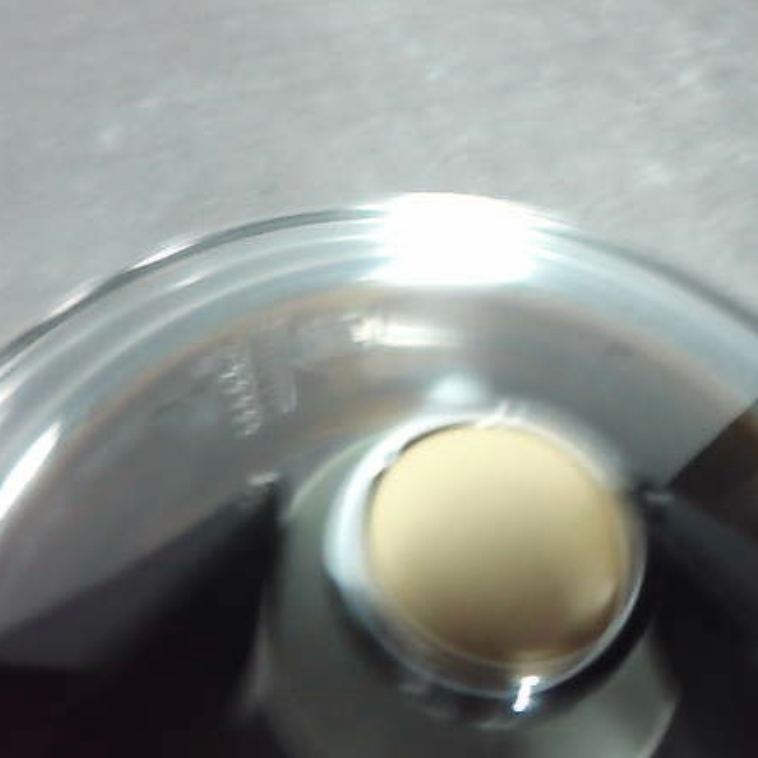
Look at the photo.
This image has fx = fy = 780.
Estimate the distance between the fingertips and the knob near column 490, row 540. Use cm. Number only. 2.0
